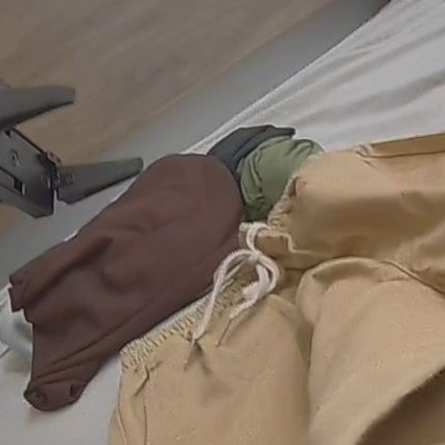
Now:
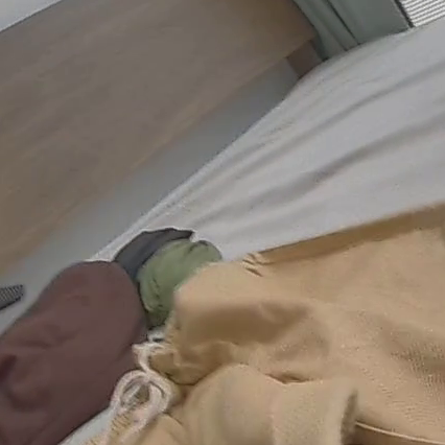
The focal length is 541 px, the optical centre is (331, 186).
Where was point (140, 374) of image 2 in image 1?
[246, 253]
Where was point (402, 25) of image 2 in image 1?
out of view
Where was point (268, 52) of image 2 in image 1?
out of view
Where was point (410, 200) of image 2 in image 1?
out of view
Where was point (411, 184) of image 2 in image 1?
out of view
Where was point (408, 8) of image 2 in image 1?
out of view
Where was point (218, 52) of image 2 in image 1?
out of view
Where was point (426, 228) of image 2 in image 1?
out of view
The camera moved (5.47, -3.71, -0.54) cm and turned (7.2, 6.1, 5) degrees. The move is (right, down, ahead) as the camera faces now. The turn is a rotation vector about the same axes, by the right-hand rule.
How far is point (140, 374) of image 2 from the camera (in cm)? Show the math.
Match in image 1: (246, 253)
Lens distortion: too large to triangulate
Estimated depth ≈ 40.9 cm
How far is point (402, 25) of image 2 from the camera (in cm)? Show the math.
Match in image 1: out of view, so can't triangulate
Estimated depth ≈ 135.8 cm
